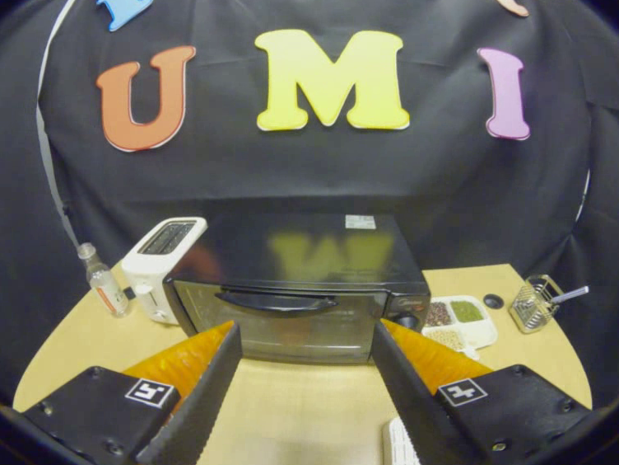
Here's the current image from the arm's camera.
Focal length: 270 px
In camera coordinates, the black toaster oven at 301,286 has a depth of 29 centimetres.
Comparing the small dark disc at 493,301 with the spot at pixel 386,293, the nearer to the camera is the spot at pixel 386,293.
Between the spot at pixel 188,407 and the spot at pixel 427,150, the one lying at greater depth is the spot at pixel 427,150.
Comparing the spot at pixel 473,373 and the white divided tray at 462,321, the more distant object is the white divided tray at 462,321.
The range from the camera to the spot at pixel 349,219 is 46 centimetres.
